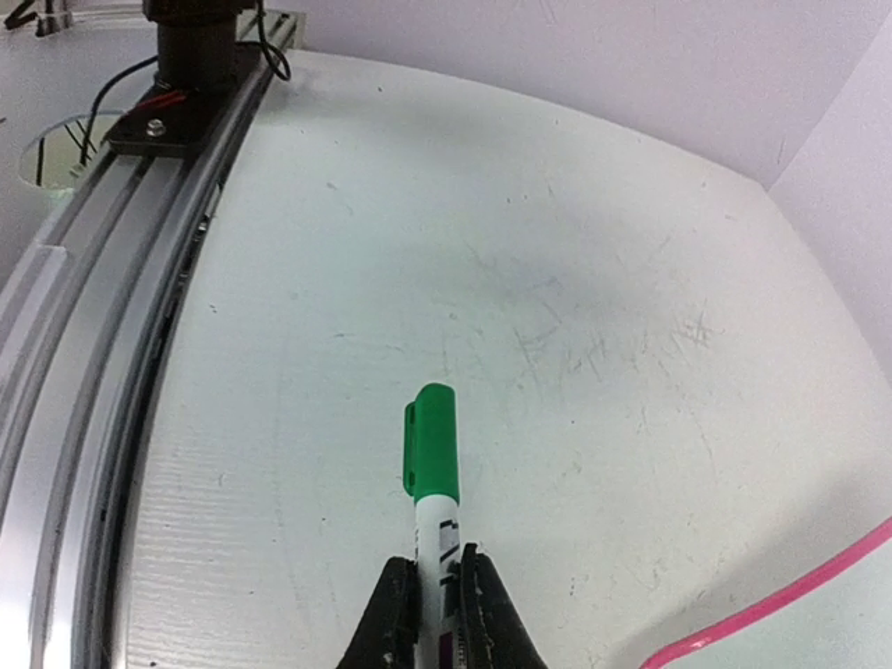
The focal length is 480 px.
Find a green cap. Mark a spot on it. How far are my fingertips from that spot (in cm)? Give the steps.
Where the fingertips would meet: pixel (446, 577), depth: about 9.4 cm
Green cap: pixel (432, 442), depth: about 11.8 cm
Ahead = object depth - fingertip depth = 11.8 - 9.4 = 2.4 cm
Right of the fingertips: about -0.3 cm
Down from the fingertips: about -2.5 cm
Distance = sqrt(ahead^2 + right^2 + down^2) = sqrt(2.4^2 + (-0.3)^2 + (-2.5)^2) = 3.5 cm
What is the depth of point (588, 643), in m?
0.172
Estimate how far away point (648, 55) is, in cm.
48.4
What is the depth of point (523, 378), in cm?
25.1
